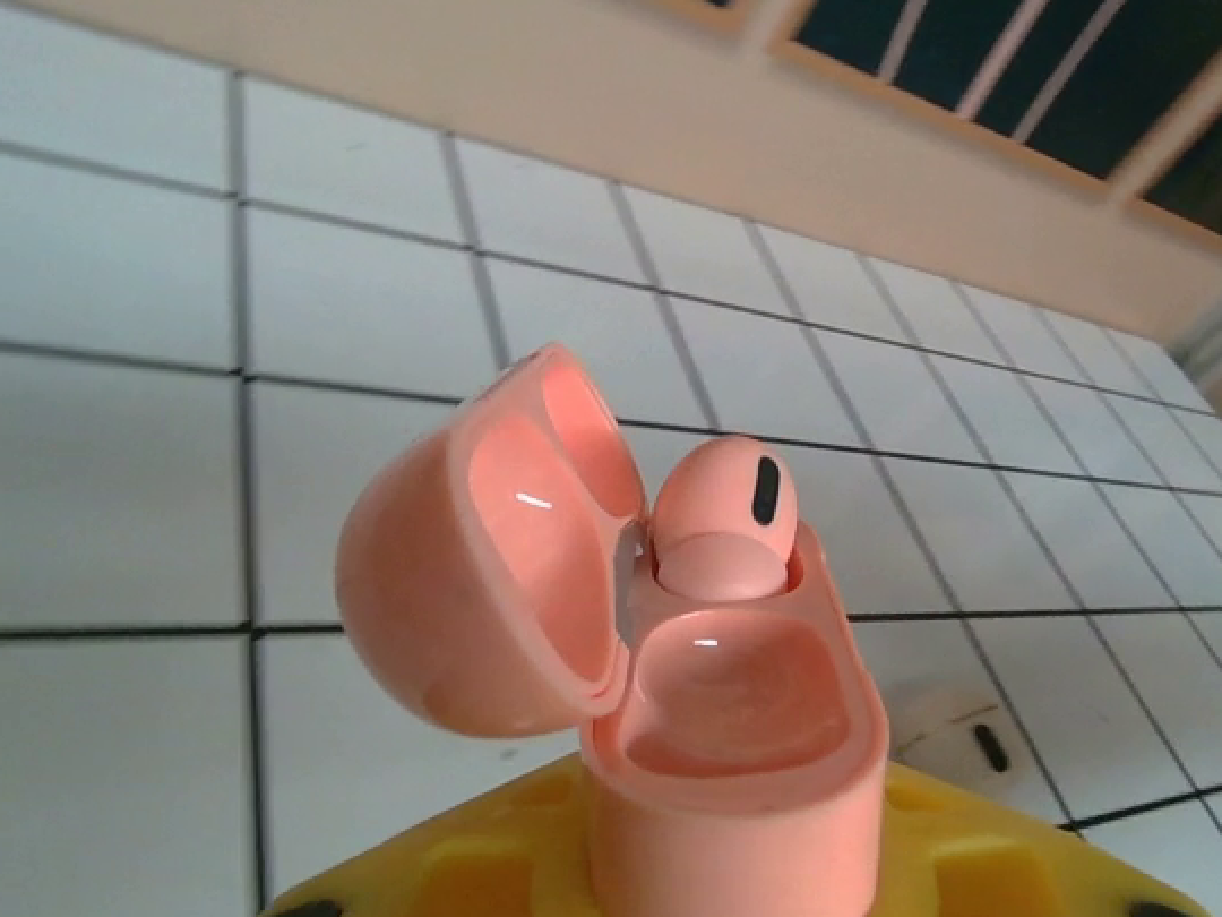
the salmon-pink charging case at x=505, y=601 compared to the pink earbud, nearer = the salmon-pink charging case
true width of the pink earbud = 1.5 cm
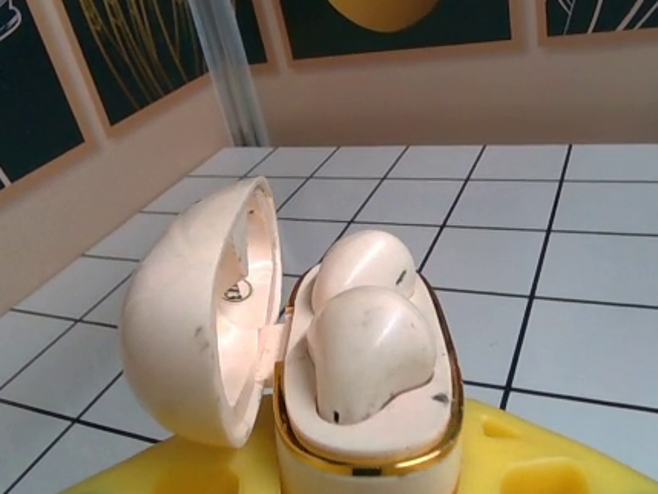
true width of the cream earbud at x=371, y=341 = 1.4 cm
